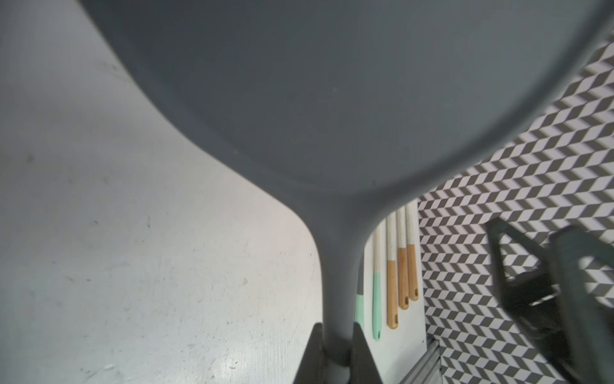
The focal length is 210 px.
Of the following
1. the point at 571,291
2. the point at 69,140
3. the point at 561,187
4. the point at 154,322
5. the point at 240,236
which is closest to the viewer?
the point at 571,291

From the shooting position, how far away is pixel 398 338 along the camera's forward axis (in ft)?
1.521

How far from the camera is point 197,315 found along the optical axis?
7.90 inches

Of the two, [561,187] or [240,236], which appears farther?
[561,187]

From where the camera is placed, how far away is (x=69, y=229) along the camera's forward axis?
0.492ft

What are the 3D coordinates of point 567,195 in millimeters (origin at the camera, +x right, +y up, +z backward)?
(520, 19, -456)

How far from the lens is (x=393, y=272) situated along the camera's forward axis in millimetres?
454

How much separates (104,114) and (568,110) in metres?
0.770

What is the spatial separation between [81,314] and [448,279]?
0.687 m

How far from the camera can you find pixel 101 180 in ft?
0.538

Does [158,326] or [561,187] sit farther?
[561,187]

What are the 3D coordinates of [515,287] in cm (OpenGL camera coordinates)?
(18.3, -7.4, -20.4)

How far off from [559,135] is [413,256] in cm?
40.1

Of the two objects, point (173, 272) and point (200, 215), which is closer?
point (173, 272)

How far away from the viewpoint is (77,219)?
15.3 centimetres

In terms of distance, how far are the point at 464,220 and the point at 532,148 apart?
0.210 m

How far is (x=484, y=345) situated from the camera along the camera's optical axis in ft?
1.732

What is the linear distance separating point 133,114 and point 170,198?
0.072 metres

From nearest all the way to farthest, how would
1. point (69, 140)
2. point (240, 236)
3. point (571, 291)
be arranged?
point (571, 291)
point (69, 140)
point (240, 236)

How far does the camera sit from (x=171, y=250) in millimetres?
191

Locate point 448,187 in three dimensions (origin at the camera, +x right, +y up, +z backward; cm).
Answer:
(35.3, 4.4, -60.6)

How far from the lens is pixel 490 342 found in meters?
0.520

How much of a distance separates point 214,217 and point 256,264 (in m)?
0.070
